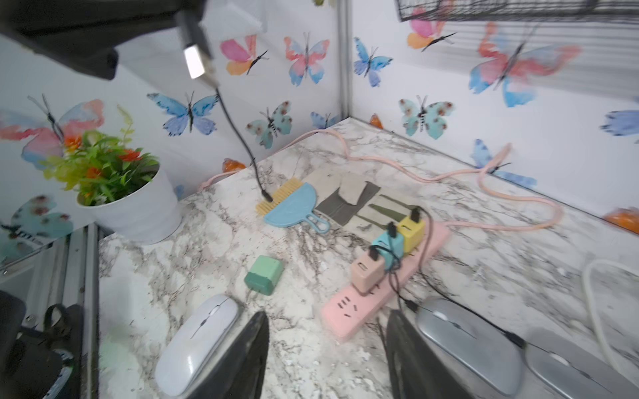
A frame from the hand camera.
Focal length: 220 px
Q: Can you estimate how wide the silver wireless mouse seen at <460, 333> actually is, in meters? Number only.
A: 0.055
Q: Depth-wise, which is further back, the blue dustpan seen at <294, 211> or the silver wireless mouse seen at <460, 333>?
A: blue dustpan
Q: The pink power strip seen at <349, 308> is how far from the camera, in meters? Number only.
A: 0.287
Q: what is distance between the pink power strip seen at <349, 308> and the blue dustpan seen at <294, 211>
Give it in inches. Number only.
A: 8.4
